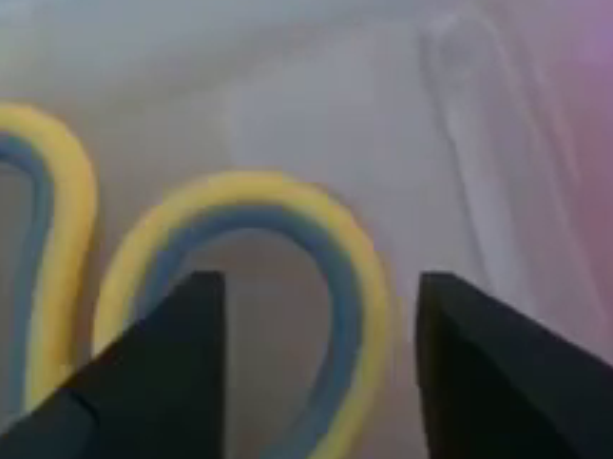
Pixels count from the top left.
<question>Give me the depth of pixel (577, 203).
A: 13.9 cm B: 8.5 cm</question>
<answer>A</answer>
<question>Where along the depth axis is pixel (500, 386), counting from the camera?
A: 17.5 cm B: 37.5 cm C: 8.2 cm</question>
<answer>C</answer>
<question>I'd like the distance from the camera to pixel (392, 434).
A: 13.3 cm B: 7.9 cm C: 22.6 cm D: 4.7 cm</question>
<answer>A</answer>
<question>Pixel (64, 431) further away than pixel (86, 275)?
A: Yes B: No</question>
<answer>B</answer>
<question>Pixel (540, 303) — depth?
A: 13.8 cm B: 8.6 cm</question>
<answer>A</answer>
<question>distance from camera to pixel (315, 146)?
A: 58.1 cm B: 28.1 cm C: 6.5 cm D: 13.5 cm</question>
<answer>D</answer>
